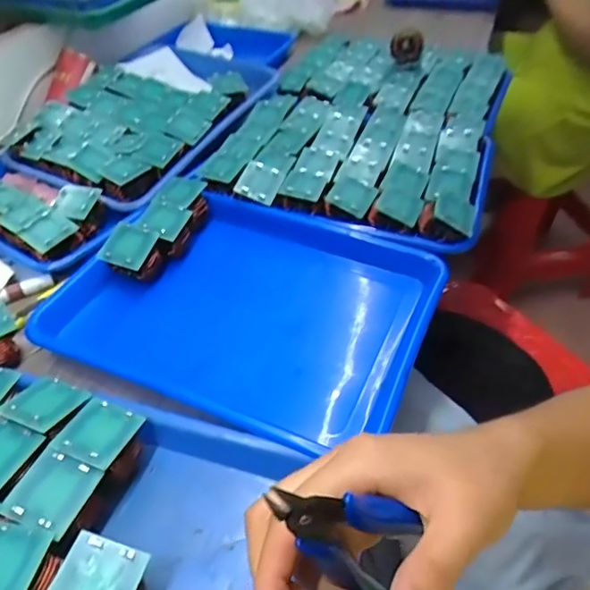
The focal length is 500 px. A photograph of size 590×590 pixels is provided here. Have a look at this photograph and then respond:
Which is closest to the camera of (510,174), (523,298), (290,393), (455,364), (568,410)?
(568,410)

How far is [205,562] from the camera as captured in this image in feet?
1.09

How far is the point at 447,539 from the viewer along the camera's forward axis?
172mm

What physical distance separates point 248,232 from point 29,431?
1.008ft

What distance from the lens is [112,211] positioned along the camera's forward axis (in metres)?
0.59

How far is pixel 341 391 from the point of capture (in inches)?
16.40

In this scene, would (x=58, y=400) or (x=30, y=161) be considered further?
(x=30, y=161)

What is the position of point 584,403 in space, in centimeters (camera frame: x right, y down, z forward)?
(19.2, 7.2, 33.4)

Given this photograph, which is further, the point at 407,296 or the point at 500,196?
the point at 500,196

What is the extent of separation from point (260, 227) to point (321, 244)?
0.08 metres

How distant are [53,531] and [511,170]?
120.0cm

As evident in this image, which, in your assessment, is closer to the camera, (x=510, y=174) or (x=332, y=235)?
(x=332, y=235)

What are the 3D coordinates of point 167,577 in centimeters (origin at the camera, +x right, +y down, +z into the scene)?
(-8.2, 18.2, 32.6)

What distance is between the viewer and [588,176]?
1.24 m

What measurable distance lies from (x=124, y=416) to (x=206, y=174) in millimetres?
320

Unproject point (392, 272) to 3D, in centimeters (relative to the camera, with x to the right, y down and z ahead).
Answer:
(10.0, -2.3, 51.6)

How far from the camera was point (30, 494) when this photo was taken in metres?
0.32

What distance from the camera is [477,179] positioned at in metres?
0.58

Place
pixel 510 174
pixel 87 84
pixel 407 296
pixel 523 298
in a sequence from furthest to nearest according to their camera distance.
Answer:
pixel 523 298 → pixel 510 174 → pixel 87 84 → pixel 407 296

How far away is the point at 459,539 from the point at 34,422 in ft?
0.96

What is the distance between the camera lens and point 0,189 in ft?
1.89

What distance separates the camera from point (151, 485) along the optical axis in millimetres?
371
